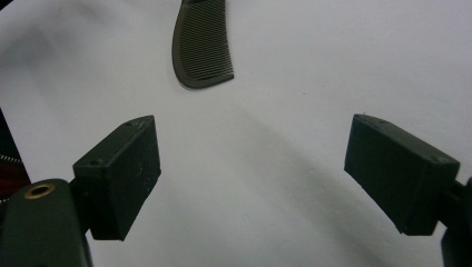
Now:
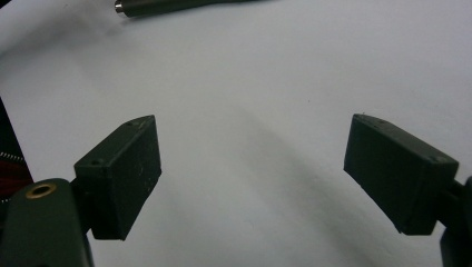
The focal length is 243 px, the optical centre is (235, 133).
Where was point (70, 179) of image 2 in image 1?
[69, 179]
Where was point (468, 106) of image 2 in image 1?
[464, 92]
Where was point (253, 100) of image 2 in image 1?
[248, 95]
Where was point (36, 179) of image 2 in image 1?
[34, 180]
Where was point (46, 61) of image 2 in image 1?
[42, 64]
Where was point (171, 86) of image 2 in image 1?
[167, 83]
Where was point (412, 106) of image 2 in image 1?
[408, 94]
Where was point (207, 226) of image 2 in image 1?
[205, 222]
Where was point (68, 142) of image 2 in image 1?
[65, 144]
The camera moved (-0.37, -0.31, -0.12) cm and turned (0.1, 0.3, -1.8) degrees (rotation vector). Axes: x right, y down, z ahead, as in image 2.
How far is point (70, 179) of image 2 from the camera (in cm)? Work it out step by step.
Same point in image 1: (69, 179)
Lens distortion: small
With the camera's turn undone = (69, 179) rotated by (-0.1, -0.3, 1.8) degrees = (66, 174)
Shift in y = 174 - 179 = -5 px, too small to triangulate
Depth ≈ 18.6 cm
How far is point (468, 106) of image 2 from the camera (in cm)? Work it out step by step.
Same point in image 1: (464, 92)
Lens distortion: small
With the camera's turn undone = (464, 92) rotated by (-0.1, -0.3, 1.8) degrees = (463, 100)
Shift in y = 100 - 106 = -6 px, too small to triangulate
Depth ≈ 13.3 cm
